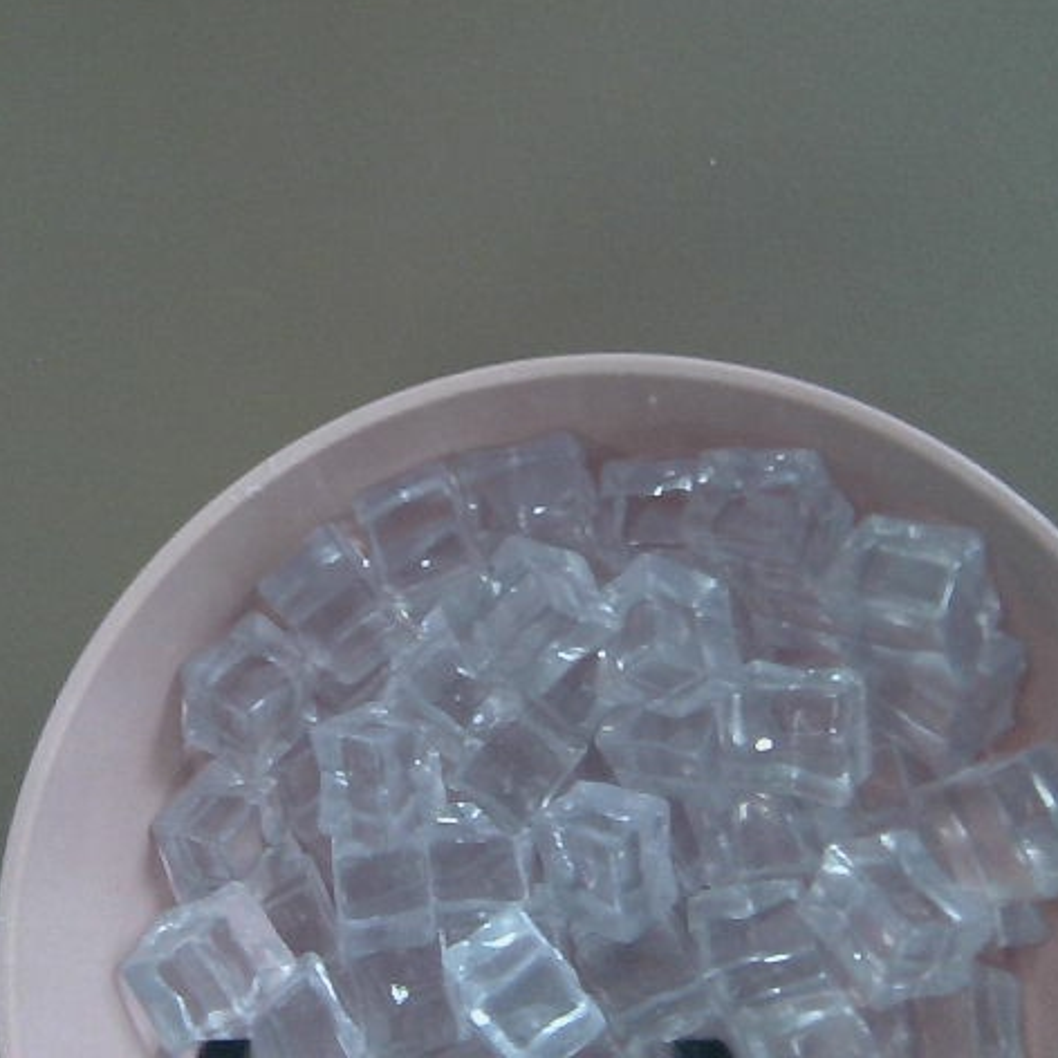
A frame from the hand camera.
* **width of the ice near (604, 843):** 25 mm
